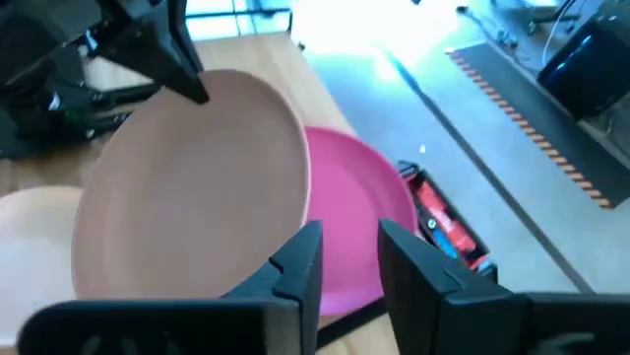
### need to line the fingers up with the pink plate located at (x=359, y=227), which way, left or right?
right

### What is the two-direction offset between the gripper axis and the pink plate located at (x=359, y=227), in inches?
right by 1.1, then down by 4.2

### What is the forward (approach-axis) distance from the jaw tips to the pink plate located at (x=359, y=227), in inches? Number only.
7.6

